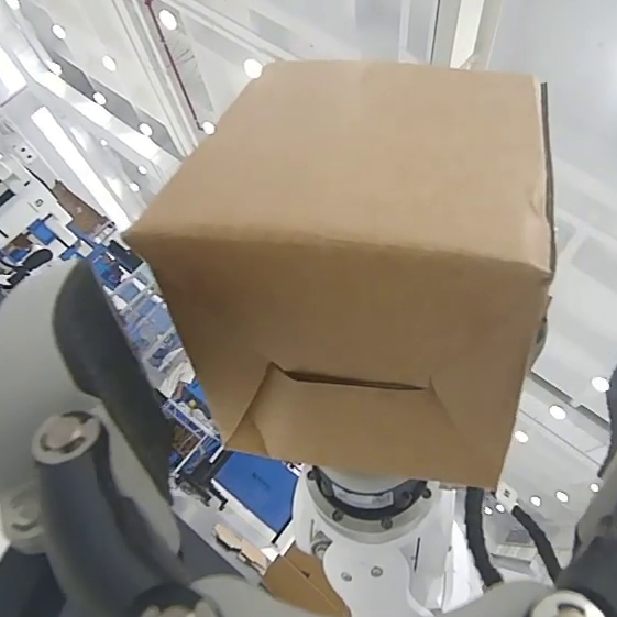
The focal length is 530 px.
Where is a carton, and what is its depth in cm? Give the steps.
Location: (363, 246)
Edge pixels: (130, 243), (552, 285)
Apparent size = √((552 - 130)² + (285 - 243)²) = 424 px
Physical size ≈ 7.6 cm
Distance from the camera = focal length × physical size / apparent size = 530 × 7.6 / 424 = 9.5 cm
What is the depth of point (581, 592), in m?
0.067
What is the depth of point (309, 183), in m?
0.100
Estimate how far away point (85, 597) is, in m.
0.063
